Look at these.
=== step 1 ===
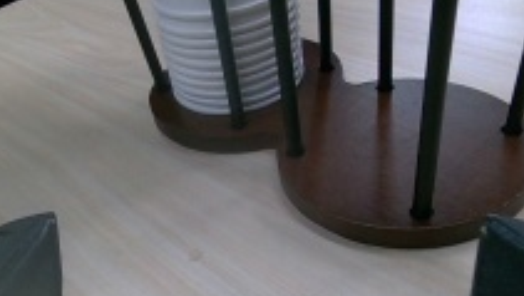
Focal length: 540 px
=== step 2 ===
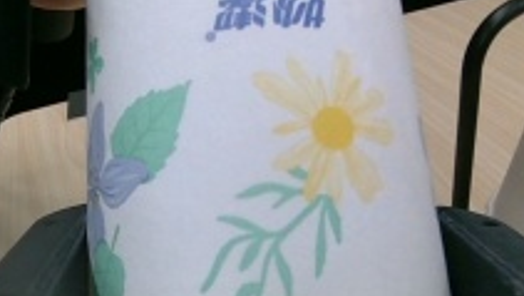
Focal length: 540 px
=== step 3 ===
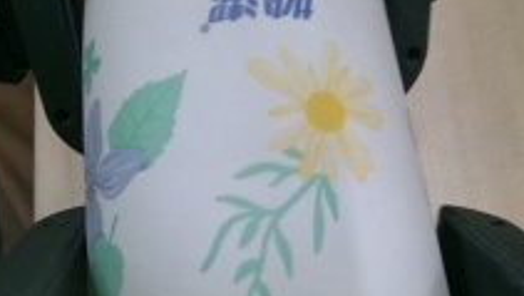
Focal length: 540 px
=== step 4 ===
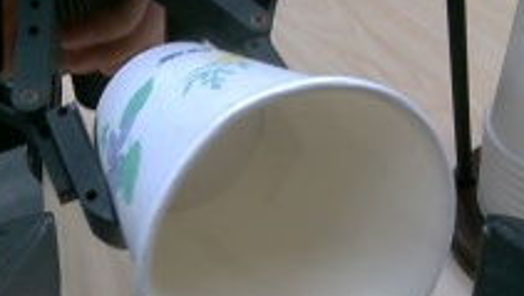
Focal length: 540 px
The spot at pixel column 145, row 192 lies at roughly 3.5 in from the camera.
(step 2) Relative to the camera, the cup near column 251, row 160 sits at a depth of 2.4 in.
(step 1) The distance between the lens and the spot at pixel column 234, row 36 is 9.9 in.
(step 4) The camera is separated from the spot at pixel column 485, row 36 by 15.1 in.
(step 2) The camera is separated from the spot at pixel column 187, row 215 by 2.4 in.
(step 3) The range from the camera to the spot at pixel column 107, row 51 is 3.0 in.
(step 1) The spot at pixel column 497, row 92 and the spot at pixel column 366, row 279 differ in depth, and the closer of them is the spot at pixel column 366, row 279.
